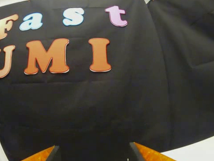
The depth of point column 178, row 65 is 1136 millimetres.
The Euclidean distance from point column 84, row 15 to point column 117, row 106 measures 1030 millimetres.
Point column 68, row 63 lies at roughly 1169 millimetres from the camera.
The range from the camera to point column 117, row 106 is 1134 millimetres.
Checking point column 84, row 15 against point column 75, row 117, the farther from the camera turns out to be point column 84, row 15.
